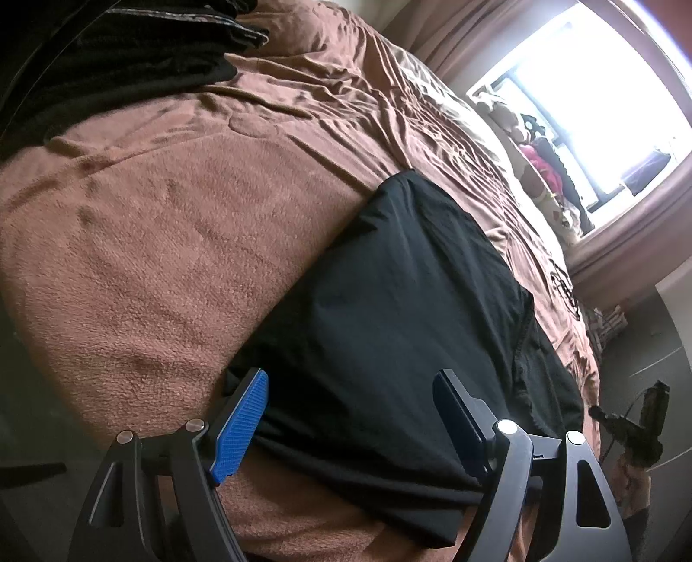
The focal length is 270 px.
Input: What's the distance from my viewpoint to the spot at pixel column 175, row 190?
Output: around 13.4 centimetres
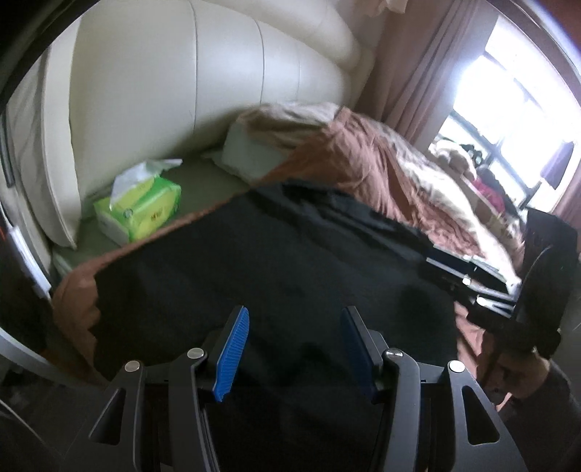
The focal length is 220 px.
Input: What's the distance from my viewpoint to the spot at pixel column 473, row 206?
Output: around 124.8 centimetres
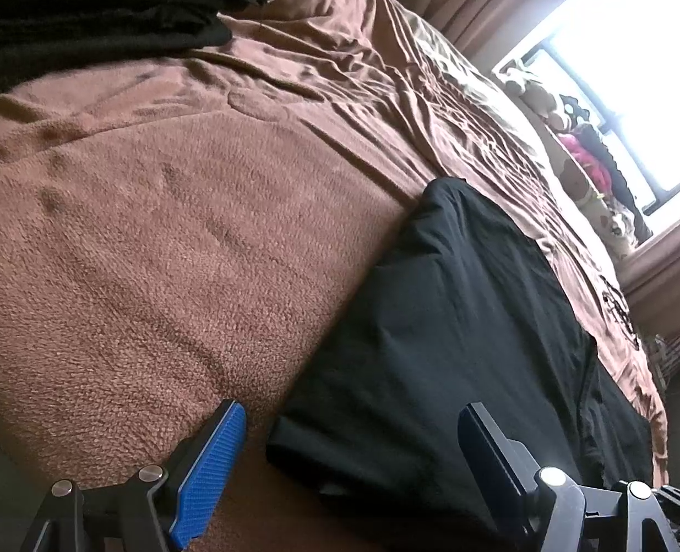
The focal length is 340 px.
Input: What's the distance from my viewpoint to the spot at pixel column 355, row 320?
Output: around 14.1 centimetres
